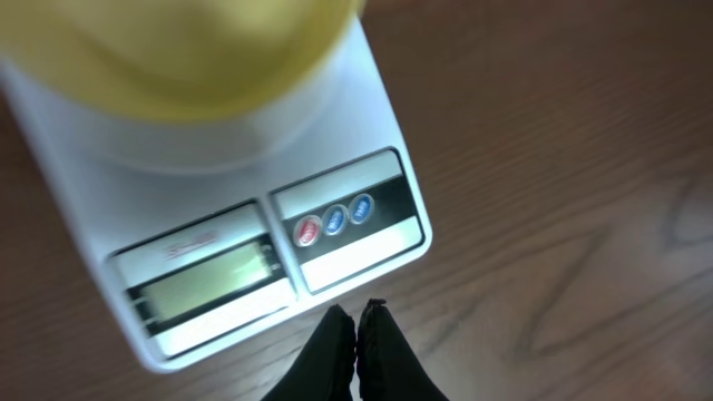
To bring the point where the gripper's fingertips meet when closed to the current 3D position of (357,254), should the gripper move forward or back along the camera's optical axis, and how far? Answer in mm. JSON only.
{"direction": "forward", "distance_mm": 90}

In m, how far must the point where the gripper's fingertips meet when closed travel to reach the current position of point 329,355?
0.029

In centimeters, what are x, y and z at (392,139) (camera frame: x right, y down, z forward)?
(1.7, -3.1, 18.5)

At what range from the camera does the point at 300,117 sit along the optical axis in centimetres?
16.4

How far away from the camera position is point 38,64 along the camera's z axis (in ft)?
0.320

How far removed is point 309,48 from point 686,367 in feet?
1.112

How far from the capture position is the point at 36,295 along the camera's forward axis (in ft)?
0.540

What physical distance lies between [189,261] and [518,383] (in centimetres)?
20.9

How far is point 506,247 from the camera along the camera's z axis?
0.226m

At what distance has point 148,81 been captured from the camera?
5.40 inches

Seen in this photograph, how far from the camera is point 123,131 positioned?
5.39 inches

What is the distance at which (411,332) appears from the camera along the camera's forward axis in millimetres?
210

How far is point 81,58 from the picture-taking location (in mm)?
119

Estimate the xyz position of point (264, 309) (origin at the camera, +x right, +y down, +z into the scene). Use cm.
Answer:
(-4.6, 5.3, 17.5)

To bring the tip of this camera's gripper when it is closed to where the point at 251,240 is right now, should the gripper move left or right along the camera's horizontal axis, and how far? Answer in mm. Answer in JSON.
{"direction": "left", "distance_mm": 50}

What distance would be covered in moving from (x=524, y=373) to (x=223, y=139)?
225 millimetres

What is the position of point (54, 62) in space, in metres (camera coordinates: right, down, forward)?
(-0.088, -0.040, 0.103)

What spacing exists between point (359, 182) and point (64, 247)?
0.467 ft

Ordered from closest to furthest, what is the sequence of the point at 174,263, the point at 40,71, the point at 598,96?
1. the point at 40,71
2. the point at 174,263
3. the point at 598,96

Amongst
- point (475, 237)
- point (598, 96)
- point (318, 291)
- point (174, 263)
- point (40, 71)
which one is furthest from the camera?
point (598, 96)

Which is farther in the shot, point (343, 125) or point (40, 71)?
point (343, 125)

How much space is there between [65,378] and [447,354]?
0.196m

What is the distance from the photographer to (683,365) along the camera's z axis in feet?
0.859

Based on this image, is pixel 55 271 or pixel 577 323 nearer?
pixel 55 271

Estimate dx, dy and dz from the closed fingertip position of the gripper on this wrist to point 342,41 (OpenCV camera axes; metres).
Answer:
(-0.005, -0.085, 0.020)

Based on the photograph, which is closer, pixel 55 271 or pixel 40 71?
pixel 40 71
